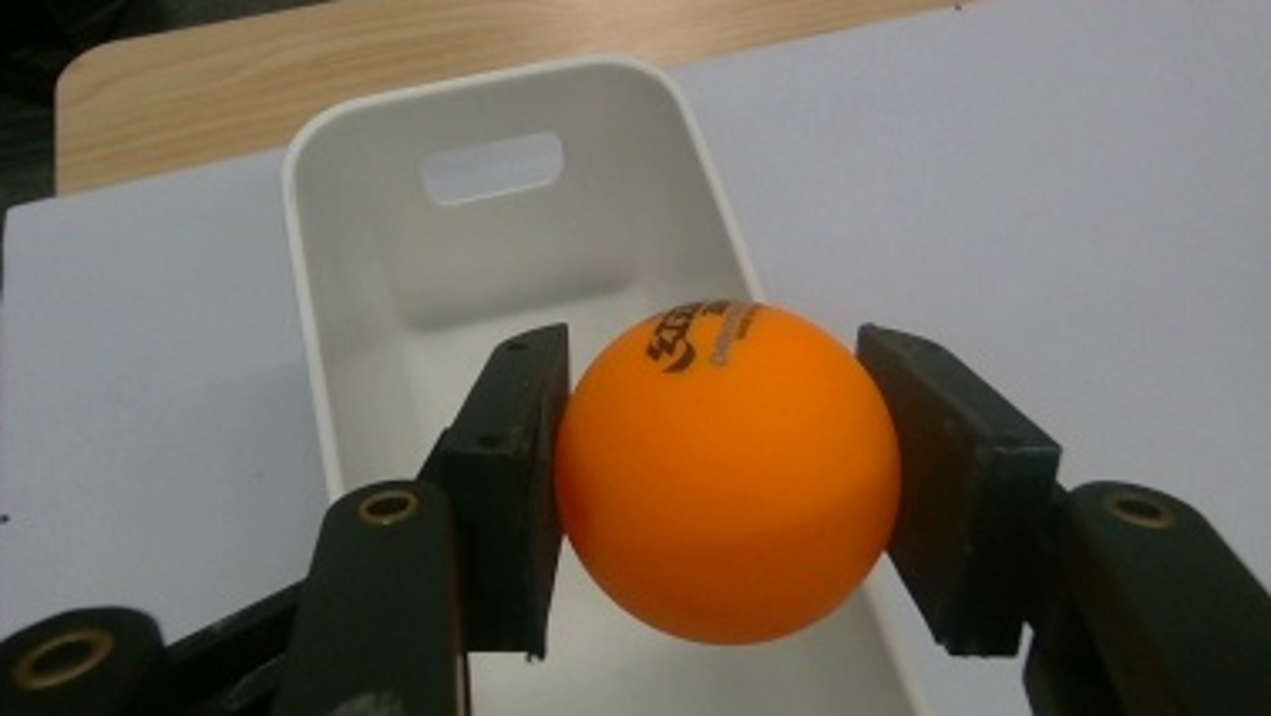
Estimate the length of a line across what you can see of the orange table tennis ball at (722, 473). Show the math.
Real size ≈ 4.0 cm
Edge pixels: (556, 473), (899, 473)
Size in the image = 899 - 556 = 343 px
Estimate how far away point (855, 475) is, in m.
0.08
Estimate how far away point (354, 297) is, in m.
0.20
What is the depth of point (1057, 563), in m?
0.07
